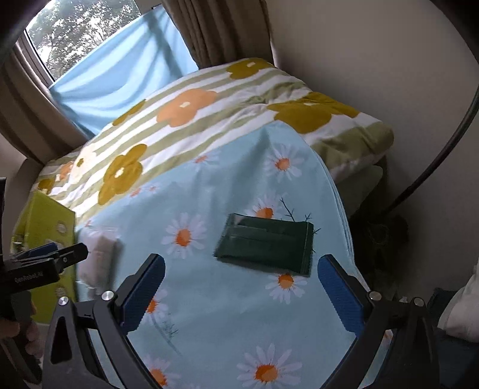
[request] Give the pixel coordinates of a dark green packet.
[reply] (x=265, y=247)
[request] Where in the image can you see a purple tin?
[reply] No purple tin in view
